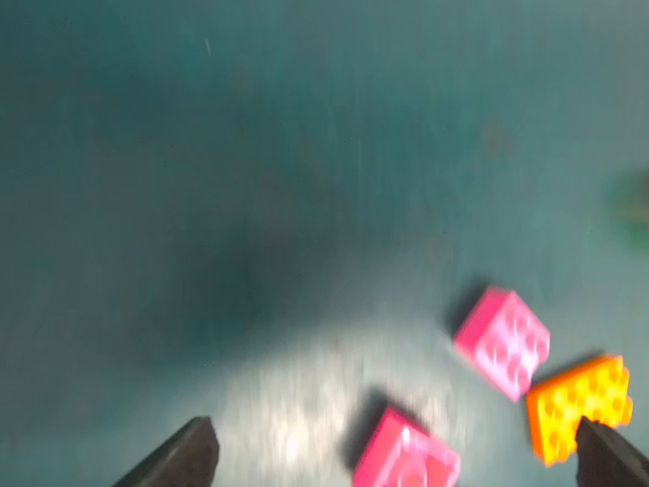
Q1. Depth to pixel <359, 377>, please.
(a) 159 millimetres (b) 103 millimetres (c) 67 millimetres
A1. a

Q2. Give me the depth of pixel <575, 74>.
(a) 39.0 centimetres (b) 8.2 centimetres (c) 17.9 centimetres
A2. c

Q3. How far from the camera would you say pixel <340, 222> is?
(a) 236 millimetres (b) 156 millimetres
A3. b

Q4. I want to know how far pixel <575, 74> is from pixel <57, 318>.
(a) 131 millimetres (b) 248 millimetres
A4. b

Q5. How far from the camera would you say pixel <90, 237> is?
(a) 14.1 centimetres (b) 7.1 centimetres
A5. a

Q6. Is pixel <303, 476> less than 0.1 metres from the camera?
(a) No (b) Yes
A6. a

